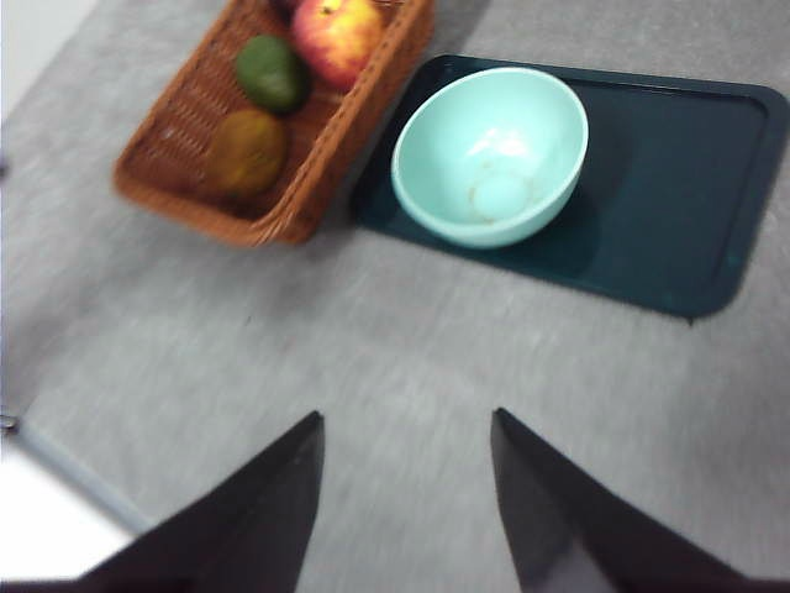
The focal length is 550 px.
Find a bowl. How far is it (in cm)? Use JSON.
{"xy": [490, 153], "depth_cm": 39.6}
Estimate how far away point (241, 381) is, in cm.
40.5
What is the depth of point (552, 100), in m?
0.350
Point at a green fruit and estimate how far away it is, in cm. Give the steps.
Position in the image: (273, 73)
Edges: (248, 98), (294, 52)
Size in pixels = √((294 − 248)² + (98 − 52)²) = 65 px
Physical size ≈ 5.5 cm
Distance = focal length × physical size ÷ size in pixels = 550 × 5.5 ÷ 65 = 46.5 cm
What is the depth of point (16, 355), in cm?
49.6
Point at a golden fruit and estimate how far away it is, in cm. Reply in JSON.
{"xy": [245, 151], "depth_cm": 44.1}
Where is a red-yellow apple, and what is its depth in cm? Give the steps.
Position in the image: (335, 32)
Edges: (294, 46), (378, 46)
Size in pixels = 378 − 294 = 84 px
Physical size ≈ 6.9 cm
Distance = focal length × physical size ÷ size in pixels = 550 × 6.9 ÷ 84 = 45.2 cm
